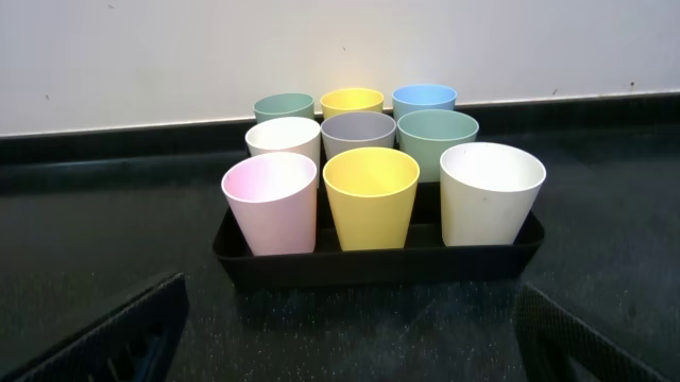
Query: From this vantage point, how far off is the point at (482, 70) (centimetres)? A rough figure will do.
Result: 46 centimetres
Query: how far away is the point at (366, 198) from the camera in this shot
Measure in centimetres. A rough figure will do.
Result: 24 centimetres
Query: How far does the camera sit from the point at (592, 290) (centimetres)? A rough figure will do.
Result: 27 centimetres
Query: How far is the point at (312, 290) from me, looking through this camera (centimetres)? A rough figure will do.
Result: 29 centimetres
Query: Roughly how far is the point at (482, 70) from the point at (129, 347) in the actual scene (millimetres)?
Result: 495 millimetres
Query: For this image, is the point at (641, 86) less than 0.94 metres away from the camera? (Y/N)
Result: Y
